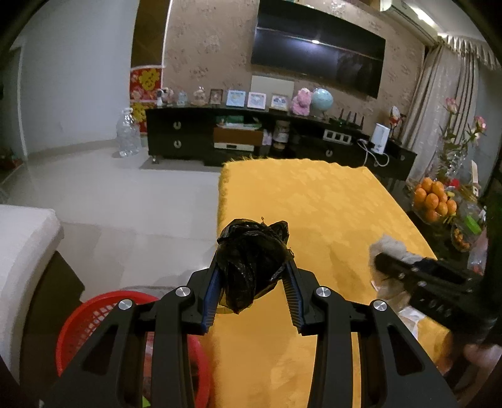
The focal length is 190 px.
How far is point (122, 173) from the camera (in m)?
1.21
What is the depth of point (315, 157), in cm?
134.3
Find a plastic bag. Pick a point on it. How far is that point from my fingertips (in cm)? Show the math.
Where the fingertips would meet: pixel (251, 259), depth ≈ 13.1 cm
Plastic bag: pixel (253, 254), depth ≈ 10.0 cm
Forward = object depth − fingertip depth = 10.0 − 13.1 = -3.1 cm
Right of the fingertips ≈ 0.1 cm
Down from the fingertips ≈ -1.1 cm
Straight-line distance = √(forward² + right² + down²) = √((-3.1)² + 0.1² + (-1.1)²) = 3.3 cm
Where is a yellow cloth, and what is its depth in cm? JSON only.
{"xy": [335, 208], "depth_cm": 43.4}
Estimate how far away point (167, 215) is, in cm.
92.3
